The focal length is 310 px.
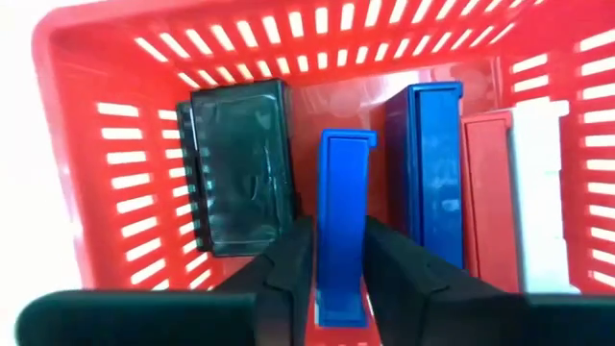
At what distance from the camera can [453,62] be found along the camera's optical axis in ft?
0.405

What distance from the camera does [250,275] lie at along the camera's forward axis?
64 mm

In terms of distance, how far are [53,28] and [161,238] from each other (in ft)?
0.214

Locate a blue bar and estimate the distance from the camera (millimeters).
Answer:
(341, 206), 85 millimeters

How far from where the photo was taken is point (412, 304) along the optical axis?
0.210ft

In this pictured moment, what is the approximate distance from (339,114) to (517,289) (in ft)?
0.279

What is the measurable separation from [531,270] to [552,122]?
0.145 feet

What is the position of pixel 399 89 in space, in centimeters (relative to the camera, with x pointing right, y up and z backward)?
(3.6, 3.4, -12.5)

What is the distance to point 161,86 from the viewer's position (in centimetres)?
10.6

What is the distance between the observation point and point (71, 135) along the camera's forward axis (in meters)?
0.077

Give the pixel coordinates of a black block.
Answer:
[235,163]

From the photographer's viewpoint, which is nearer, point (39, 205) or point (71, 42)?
point (71, 42)

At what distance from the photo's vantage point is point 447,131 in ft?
0.299

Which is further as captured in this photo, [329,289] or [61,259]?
[61,259]

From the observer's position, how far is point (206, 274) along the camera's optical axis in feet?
0.415

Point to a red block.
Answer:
[482, 193]

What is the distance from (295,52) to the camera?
0.101 meters

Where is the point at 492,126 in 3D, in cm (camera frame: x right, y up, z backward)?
(5.4, 1.4, -9.2)

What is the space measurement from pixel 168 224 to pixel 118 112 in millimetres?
40

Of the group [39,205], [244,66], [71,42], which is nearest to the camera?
[71,42]

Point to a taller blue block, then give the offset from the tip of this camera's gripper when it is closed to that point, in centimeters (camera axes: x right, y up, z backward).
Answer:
(432, 163), offset (2.6, 2.2, 1.7)
